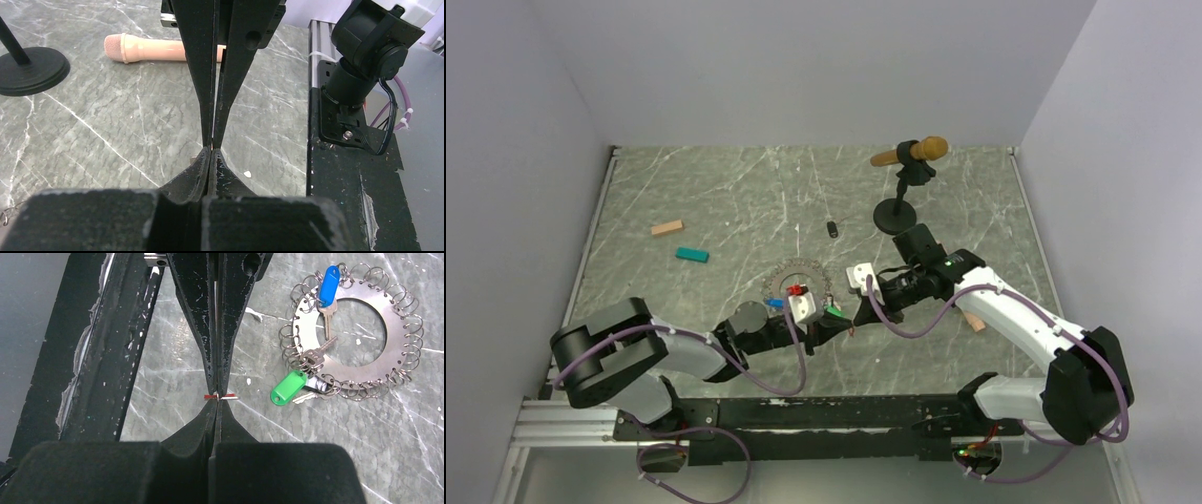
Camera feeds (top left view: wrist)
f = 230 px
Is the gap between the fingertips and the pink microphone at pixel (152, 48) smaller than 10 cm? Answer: no
